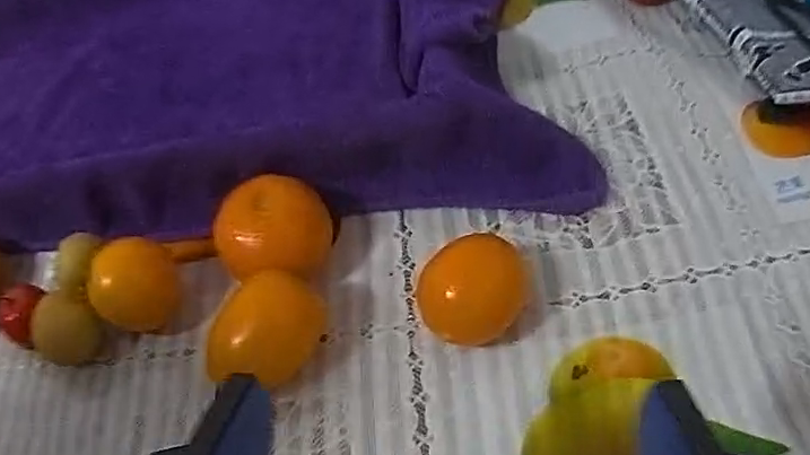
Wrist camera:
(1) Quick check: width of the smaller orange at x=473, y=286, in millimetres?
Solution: Approx. 33mm
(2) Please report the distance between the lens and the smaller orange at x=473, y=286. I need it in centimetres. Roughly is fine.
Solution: Approx. 21cm
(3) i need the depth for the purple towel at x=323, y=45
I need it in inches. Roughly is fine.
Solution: Approx. 13in
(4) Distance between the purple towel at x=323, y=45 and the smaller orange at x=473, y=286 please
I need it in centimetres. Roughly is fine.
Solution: Approx. 17cm
